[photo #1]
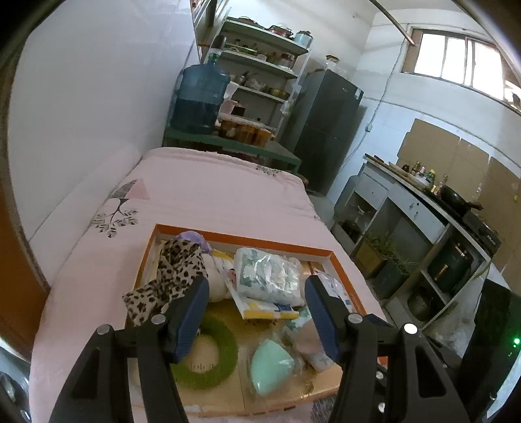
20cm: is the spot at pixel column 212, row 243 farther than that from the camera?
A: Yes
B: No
A
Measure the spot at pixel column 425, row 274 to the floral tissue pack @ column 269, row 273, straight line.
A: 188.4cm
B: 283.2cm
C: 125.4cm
C
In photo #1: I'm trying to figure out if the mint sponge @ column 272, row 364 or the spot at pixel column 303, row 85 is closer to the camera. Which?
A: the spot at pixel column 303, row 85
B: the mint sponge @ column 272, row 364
B
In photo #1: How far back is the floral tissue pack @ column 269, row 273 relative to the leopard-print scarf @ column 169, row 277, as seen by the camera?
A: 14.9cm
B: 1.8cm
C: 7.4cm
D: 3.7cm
D
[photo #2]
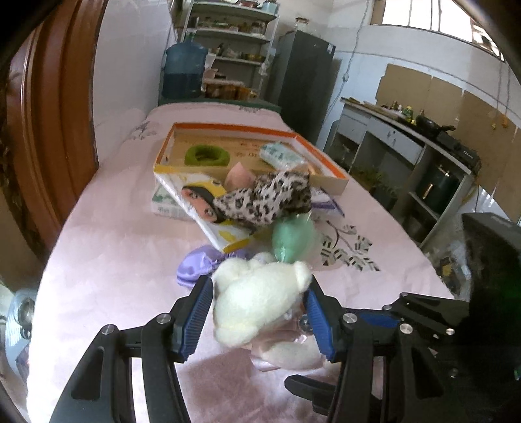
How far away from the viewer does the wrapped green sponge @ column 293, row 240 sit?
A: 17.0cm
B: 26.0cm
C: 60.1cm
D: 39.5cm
A
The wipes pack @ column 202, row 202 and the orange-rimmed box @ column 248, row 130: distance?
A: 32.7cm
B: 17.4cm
A
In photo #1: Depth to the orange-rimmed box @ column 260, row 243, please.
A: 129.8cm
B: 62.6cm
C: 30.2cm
C
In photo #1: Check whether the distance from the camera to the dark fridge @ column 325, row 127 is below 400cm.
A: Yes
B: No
A
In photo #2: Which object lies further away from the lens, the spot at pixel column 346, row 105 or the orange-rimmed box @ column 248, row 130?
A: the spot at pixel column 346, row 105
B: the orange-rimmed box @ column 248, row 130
A
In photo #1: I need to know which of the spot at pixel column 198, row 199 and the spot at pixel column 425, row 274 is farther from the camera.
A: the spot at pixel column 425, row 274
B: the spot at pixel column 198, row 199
A
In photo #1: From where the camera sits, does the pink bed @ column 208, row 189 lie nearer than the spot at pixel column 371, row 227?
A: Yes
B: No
A
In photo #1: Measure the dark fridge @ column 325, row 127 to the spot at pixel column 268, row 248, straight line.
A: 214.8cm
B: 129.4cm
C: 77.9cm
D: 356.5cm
A
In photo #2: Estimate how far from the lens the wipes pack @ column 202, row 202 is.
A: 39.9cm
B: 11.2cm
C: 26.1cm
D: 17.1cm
D
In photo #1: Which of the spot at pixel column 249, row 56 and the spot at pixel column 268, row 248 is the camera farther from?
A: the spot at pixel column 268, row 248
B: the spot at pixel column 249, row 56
B
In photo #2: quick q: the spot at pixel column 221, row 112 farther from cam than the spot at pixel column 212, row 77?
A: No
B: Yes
A
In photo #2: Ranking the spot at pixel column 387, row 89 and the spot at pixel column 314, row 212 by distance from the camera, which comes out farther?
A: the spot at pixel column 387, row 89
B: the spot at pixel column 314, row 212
A
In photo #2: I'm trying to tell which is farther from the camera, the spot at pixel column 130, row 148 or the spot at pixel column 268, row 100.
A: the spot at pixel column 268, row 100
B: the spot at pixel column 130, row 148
A
